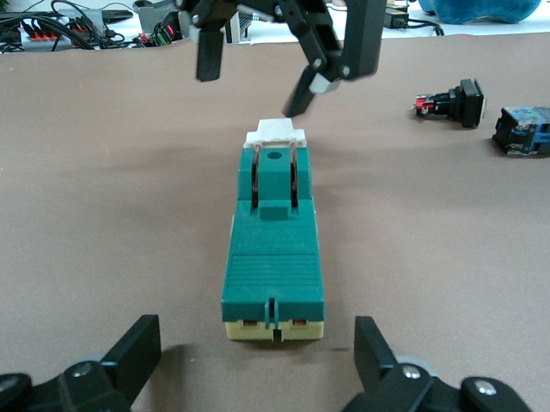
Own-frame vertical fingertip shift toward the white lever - Up
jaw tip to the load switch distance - 4.9cm
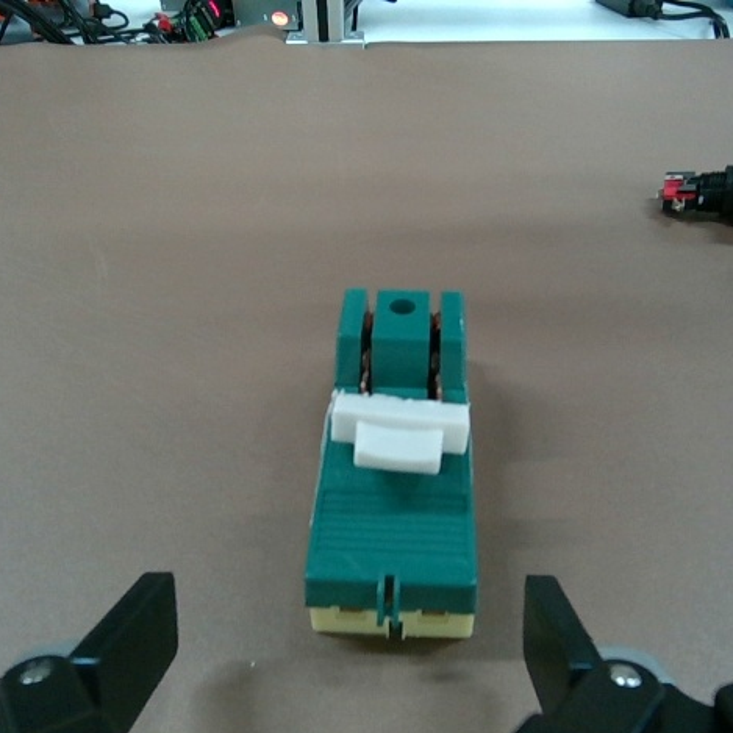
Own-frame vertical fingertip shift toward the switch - Up
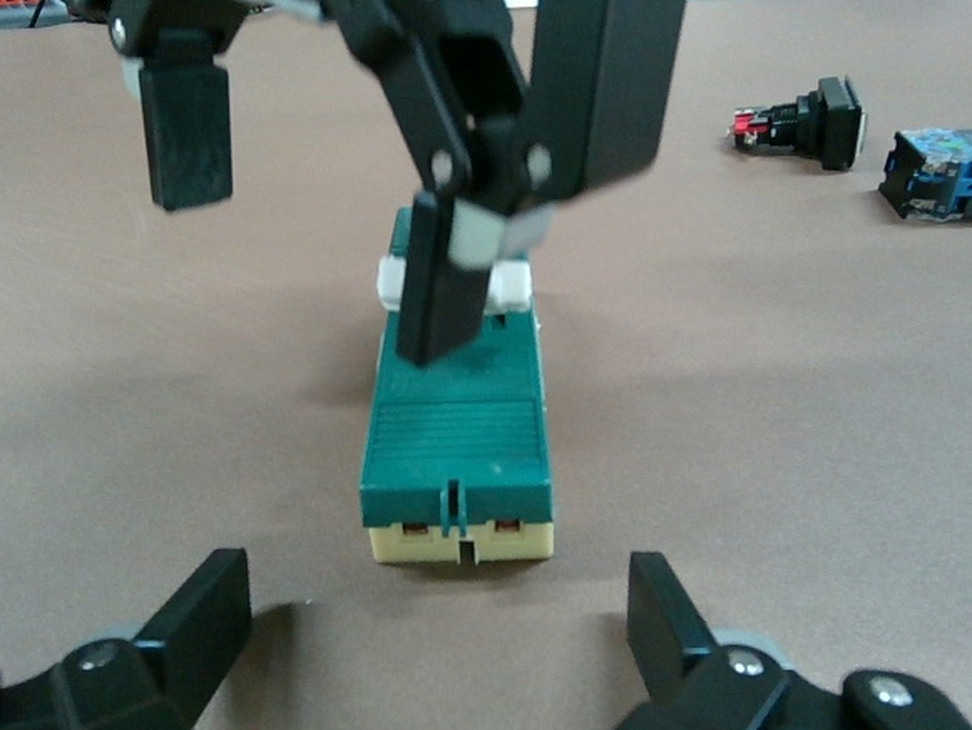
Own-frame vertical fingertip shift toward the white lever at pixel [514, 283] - Up
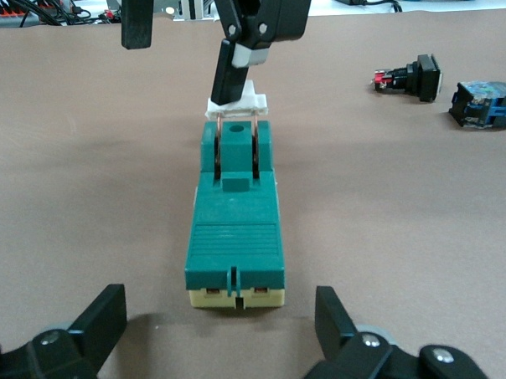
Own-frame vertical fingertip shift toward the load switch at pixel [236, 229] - Up
